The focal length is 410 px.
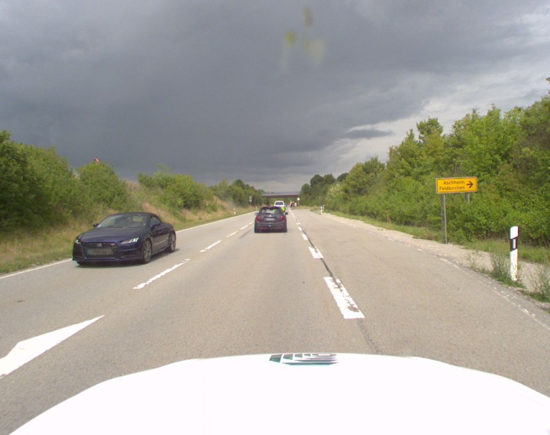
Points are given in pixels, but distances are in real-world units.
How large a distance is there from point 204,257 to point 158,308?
239 inches

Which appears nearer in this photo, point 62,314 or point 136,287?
point 62,314

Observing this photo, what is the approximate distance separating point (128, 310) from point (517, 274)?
7.77m

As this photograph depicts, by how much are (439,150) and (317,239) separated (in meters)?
19.2

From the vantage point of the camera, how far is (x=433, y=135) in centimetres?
3184

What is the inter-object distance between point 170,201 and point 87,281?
3458 centimetres

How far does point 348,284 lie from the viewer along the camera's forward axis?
7642 millimetres

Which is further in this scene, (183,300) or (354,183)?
(354,183)

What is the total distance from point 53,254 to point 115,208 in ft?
51.3

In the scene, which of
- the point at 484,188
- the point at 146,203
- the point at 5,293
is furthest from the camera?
the point at 146,203

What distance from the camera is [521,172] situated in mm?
17379

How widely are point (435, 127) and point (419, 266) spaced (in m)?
29.3

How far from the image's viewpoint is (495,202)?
15.6 metres

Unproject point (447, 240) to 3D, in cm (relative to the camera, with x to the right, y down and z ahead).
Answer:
(719, 94, 1667)

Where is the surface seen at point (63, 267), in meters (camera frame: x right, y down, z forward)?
(-5.52, 1.27, 11.19)

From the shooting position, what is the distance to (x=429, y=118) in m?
35.3

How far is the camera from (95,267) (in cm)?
1107

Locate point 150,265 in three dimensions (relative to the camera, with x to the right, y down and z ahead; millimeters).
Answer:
(-3260, 1241, 11081)

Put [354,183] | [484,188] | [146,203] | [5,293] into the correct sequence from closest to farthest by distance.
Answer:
[5,293] → [484,188] → [146,203] → [354,183]

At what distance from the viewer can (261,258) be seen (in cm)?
1167

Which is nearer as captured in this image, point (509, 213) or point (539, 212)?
point (539, 212)

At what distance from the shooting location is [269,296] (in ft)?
22.8

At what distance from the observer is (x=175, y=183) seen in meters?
53.4
